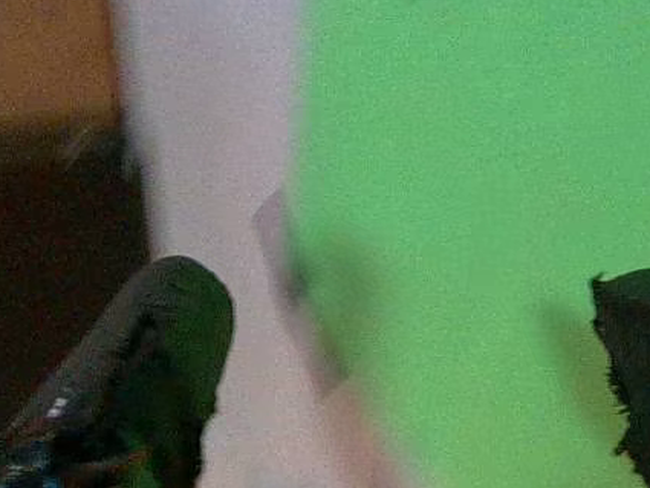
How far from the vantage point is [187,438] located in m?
0.079

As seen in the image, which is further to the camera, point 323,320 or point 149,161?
point 149,161

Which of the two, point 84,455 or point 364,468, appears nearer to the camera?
point 84,455

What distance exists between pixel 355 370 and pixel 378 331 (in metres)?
0.044

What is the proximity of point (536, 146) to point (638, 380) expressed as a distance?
11.5 cm

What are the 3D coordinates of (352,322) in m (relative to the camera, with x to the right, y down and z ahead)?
(0.015, 0.041, 0.328)

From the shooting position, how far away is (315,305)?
1.191ft

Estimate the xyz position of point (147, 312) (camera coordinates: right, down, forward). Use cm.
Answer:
(-2.2, 0.9, 7.9)

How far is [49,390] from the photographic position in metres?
0.067

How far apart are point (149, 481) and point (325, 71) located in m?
0.246

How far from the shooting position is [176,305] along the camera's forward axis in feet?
0.273

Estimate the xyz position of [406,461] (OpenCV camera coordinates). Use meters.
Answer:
(0.042, 0.110, 0.313)

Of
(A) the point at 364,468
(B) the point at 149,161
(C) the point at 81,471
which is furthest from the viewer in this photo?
(B) the point at 149,161

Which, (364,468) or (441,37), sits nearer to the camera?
(441,37)

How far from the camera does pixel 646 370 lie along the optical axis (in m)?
0.083

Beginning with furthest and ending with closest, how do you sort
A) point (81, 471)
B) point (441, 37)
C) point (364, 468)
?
1. point (364, 468)
2. point (441, 37)
3. point (81, 471)

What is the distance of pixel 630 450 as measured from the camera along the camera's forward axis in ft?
0.291

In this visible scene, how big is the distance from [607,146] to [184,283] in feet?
0.413

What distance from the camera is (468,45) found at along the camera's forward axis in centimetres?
20.3

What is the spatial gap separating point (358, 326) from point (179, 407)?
0.819ft

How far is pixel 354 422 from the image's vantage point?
0.357 metres

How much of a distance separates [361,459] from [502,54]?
252 mm

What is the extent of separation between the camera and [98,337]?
7.4 centimetres
